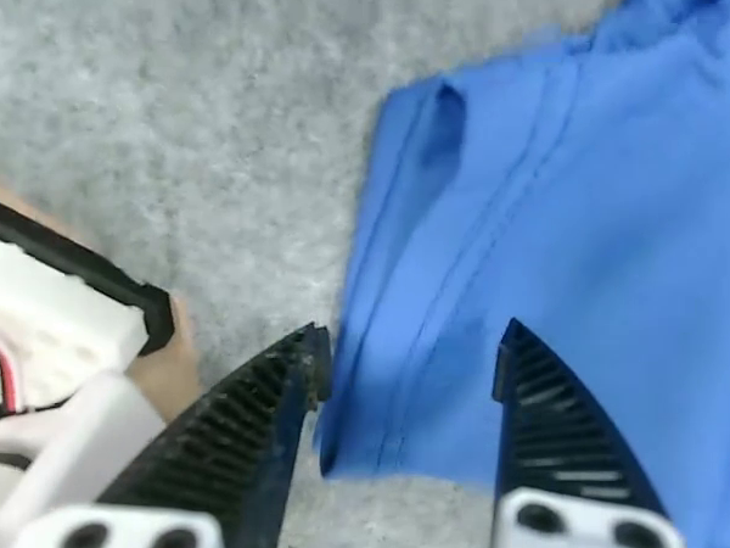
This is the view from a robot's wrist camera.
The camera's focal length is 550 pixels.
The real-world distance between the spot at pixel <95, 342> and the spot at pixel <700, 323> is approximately 14 centimetres.
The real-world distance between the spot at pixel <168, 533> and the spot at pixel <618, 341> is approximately 11 centimetres.
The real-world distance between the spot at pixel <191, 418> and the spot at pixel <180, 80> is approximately 7 centimetres.
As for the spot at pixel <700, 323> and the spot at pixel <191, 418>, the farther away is the spot at pixel <700, 323>.
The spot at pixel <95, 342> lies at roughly 12 centimetres from the camera.
